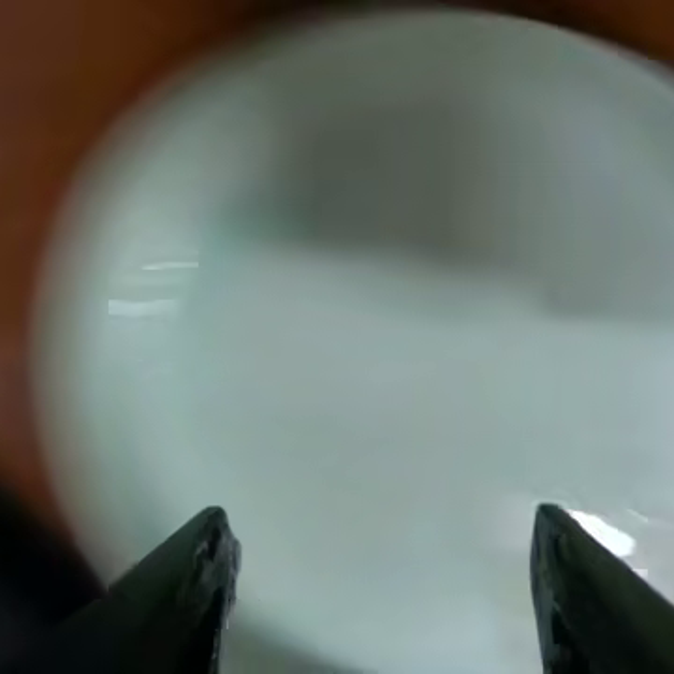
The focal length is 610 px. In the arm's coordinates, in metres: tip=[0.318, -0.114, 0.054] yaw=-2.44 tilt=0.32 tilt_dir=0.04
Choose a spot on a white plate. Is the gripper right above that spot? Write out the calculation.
White plate: pixel (450, 291)
Going straight down, the gripper lands at: (438, 414)
Error right in the image ~ 0.002 m
Error up in the image ~ 0.032 m
Image right, in the arm's axes = (cos(yaw), sin(yaw)) = (cos(-2.44), sin(-2.44)) = (-0.764, -0.645)
Image up, in the arm's axes = (-sin(yaw), cos(yaw)) = (0.645, -0.764)
Move = error right * image right + error up * image up = 0.002 * (-0.764, -0.645) + 0.032 * (0.645, -0.764) = (0.019, -0.026) m
Target = tip + move = (0.318, -0.114) + (0.019, -0.026) = (0.337, -0.140) m
Length of the move = sqrt(0.019**2 + (-0.026)**2) = 0.032 m
Lined up (within 0.02 m)? 0.032 >= 0.02, so no
